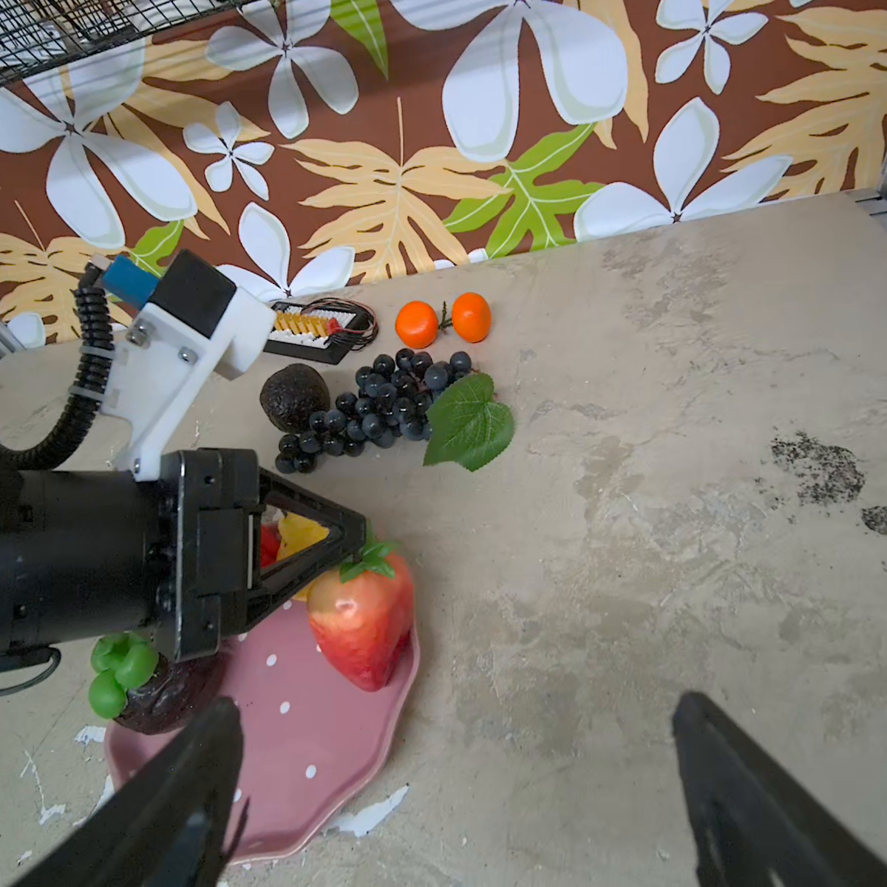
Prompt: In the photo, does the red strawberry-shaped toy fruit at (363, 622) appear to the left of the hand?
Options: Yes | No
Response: Yes

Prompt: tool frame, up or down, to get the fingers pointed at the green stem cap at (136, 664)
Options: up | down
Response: down

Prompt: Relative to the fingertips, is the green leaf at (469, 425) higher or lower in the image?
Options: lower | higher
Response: higher

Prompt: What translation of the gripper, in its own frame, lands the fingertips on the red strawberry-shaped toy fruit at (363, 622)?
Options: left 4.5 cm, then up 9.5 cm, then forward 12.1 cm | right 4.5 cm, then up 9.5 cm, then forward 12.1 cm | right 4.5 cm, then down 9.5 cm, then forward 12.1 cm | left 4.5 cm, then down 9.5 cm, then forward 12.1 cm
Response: left 4.5 cm, then down 9.5 cm, then forward 12.1 cm

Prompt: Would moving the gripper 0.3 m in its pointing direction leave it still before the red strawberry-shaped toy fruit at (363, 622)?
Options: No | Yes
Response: No

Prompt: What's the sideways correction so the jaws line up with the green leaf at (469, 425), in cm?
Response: right 1.1 cm

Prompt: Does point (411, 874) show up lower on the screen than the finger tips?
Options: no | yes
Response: yes

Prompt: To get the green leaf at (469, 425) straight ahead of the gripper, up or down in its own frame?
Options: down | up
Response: down

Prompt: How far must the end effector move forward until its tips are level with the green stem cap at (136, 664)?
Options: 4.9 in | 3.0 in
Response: 4.9 in

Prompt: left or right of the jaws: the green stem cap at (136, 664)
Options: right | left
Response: left

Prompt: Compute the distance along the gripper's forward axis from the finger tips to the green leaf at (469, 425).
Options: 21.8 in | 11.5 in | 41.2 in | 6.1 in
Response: 11.5 in

